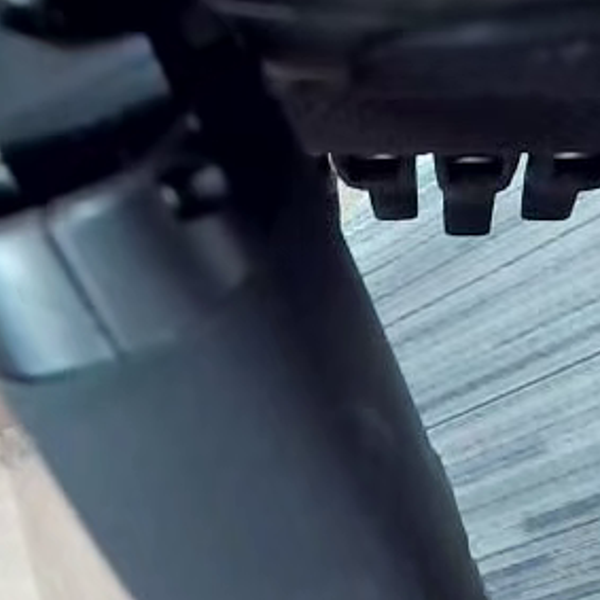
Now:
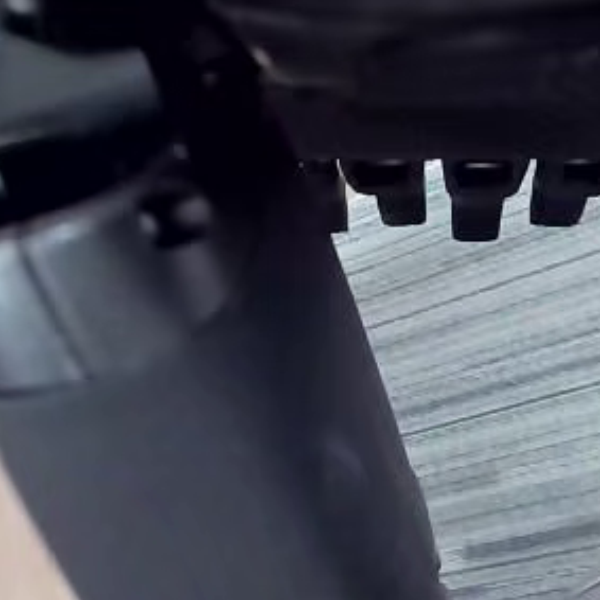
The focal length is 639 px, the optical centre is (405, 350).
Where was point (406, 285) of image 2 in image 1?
[424, 274]
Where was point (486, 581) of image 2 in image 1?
[549, 551]
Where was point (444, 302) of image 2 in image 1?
[466, 284]
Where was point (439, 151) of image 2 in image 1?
on the gripper
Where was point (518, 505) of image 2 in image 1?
[570, 472]
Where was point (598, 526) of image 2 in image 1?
out of view
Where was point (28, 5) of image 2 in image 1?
on the gripper
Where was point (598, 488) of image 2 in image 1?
out of view
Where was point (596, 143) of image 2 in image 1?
on the gripper
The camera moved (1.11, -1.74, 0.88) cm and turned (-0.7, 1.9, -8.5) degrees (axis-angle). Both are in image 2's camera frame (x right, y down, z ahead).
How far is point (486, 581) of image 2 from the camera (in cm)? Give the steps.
Same point in image 1: (549, 551)
Lens distortion: small
With the camera's turn undone = (549, 551) rotated by (0.7, -1.9, 8.5) degrees = (496, 559)
Shift in y = 559 - 581 = -22 px
Pixels from centre = 559 - 350 = 209 px
Depth = (focal length × move down - pixels from centre × move ahead) / shift = (639 × (-1.74) - 209 × 0.88) / (-22) = (-1111.86 - 183.92) / (-22) = -1295.78 / (-22) = 58.9 cm
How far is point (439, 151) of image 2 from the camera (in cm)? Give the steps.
Same point in image 1: it moves with the camera, so can't triangulate
Depth ≈ 6.7 cm
